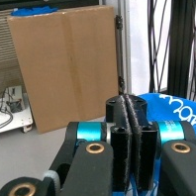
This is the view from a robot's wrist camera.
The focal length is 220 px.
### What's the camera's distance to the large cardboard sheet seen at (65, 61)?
160.4 cm.

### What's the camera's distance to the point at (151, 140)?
8.4 cm.

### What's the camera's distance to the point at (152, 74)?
98.8 cm.

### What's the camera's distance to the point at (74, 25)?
152.4 cm.

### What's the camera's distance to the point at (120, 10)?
159.5 cm.

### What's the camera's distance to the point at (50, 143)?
162.8 cm.

